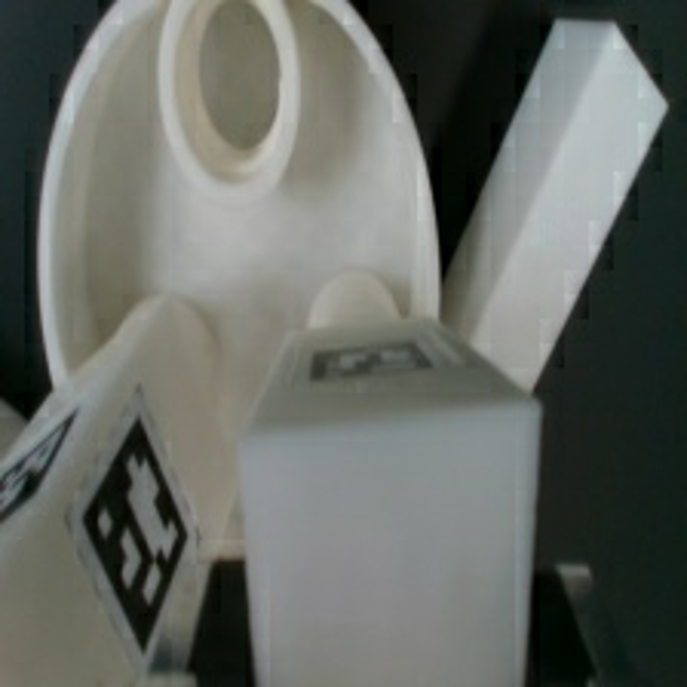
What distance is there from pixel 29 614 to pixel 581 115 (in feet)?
0.43

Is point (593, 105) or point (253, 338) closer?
point (593, 105)

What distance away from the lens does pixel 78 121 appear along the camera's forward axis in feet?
0.37

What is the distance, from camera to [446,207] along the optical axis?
15.4 cm

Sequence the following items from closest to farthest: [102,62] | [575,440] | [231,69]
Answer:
1. [102,62]
2. [231,69]
3. [575,440]

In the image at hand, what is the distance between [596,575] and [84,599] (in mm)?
179

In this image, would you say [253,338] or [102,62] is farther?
[253,338]

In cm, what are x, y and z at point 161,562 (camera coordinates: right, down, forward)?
(-3.9, 2.6, 10.1)

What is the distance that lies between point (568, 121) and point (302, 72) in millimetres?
69

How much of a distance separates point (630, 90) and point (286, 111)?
86mm

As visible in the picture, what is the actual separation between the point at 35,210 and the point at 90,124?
3.7cm

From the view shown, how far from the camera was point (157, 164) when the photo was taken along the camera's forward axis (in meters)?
0.13

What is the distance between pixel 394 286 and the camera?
14.4cm

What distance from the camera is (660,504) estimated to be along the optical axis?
186mm

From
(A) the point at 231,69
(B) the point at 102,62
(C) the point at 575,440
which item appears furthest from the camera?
(C) the point at 575,440

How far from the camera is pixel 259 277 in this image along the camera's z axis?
14.2 cm

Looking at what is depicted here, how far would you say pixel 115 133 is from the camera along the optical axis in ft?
0.42

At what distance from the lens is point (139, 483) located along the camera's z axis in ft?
0.33

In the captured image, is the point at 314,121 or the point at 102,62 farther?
the point at 314,121

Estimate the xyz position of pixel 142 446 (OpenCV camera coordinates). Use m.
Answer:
(-0.044, 0.013, 0.103)

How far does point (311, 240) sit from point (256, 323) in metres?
0.02

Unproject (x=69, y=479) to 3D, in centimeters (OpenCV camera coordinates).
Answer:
(-5.0, 1.4, 8.7)

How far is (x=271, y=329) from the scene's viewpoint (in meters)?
0.14
